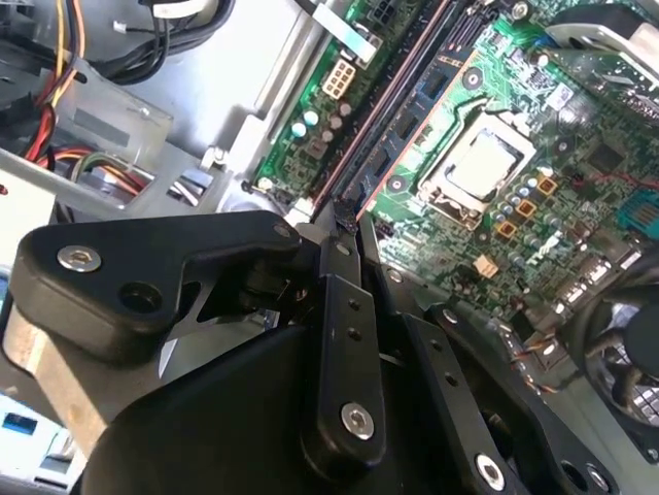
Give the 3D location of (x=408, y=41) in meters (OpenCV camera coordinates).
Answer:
(0.042, -0.107, 0.211)

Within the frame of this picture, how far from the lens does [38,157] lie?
0.589 ft

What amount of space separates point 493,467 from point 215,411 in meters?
0.045

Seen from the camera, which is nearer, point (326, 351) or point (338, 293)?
point (326, 351)

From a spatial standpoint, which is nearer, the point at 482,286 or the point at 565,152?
the point at 565,152

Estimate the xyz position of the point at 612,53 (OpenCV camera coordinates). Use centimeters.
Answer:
(11.8, -8.0, 16.7)

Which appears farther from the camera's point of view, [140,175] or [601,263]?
[601,263]

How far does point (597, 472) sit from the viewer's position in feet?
0.260

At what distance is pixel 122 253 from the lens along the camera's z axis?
0.076 metres

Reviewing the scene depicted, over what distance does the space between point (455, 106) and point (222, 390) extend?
226 millimetres

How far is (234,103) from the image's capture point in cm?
25.3

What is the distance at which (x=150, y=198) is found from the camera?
0.197 m

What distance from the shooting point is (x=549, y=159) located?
25.9cm

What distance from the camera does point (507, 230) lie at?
27.8 cm

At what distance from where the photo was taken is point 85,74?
189mm

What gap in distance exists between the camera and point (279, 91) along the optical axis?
0.247 metres

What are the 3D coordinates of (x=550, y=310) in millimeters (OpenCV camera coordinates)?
(160, 46, 291)

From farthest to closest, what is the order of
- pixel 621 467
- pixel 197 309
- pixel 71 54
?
pixel 621 467, pixel 71 54, pixel 197 309

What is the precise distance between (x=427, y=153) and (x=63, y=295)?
0.748 ft

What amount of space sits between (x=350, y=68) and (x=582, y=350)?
0.215 metres

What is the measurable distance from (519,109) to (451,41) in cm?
6.1

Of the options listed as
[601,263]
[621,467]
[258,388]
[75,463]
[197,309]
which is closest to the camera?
[258,388]

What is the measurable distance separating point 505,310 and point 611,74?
0.184 metres
